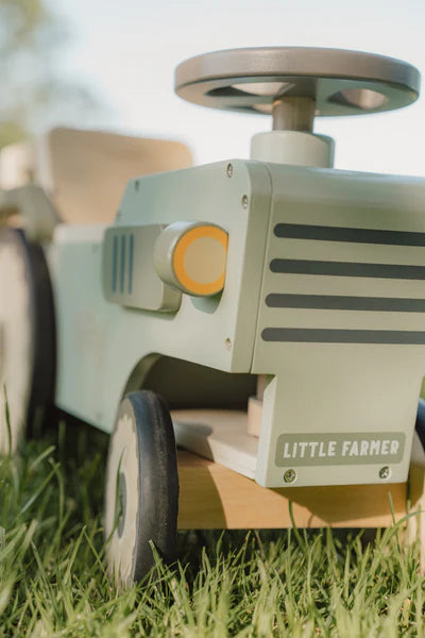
Along whichever side is longest, how long is the front wheel at [141, 488]? Use a full sentence.
At its longest, the front wheel at [141, 488] measures roughly 11.2 cm.
